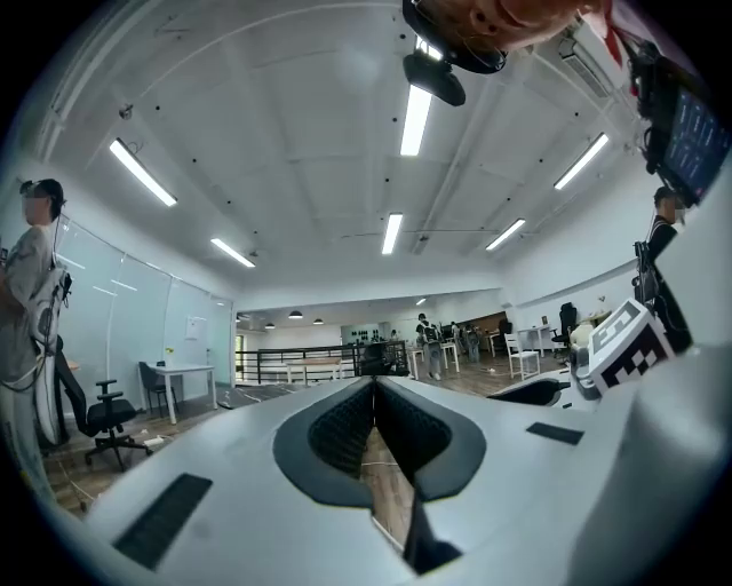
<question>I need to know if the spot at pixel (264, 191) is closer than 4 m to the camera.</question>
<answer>yep</answer>
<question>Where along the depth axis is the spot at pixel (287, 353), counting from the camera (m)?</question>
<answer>4.008 m</answer>
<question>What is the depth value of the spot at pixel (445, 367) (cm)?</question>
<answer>441.6 cm</answer>
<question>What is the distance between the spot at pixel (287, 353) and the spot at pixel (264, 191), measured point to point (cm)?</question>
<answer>363.1 cm</answer>
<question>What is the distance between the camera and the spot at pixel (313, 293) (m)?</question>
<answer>4.238 m</answer>
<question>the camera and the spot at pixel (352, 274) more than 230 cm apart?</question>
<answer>yep</answer>
